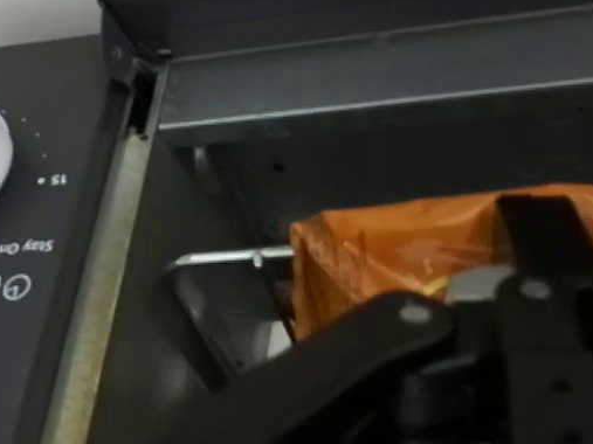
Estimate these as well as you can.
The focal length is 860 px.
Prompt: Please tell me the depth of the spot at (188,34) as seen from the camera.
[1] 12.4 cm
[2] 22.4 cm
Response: 2

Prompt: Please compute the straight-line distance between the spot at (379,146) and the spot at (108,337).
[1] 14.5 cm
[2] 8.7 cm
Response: 2

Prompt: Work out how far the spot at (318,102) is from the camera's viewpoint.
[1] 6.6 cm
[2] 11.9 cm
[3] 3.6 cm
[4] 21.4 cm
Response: 4

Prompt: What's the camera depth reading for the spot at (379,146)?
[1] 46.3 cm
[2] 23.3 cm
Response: 2

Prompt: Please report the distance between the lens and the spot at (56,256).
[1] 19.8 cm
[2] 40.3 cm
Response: 1

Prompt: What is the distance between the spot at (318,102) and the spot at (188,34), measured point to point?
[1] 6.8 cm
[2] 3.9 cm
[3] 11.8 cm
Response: 2

